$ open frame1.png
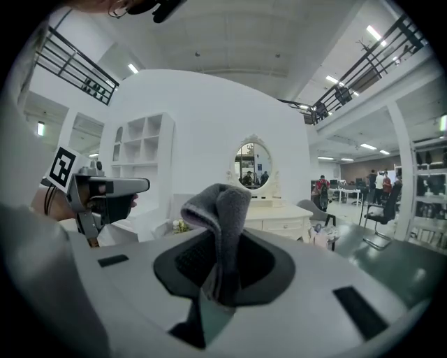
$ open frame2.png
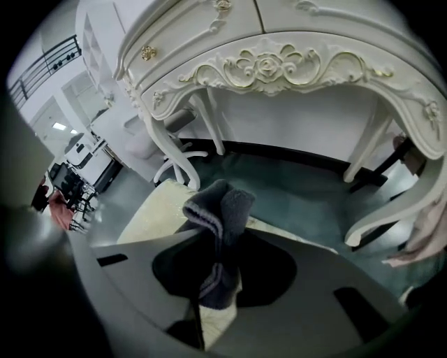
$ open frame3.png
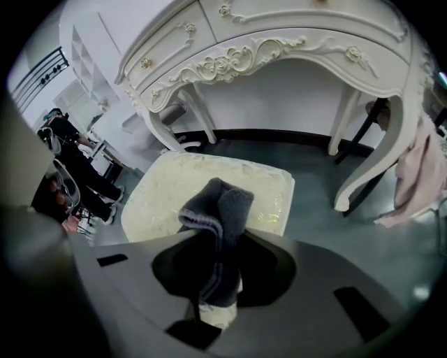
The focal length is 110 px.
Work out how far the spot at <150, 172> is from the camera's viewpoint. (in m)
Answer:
Approximately 0.24 m
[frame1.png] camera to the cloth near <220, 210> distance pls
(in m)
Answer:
Approximately 0.10 m
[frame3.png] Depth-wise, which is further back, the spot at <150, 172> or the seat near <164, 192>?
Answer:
The spot at <150, 172>
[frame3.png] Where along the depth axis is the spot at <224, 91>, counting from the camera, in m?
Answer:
Approximately 0.58 m
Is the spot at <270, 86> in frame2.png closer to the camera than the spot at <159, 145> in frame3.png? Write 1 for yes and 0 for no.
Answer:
1
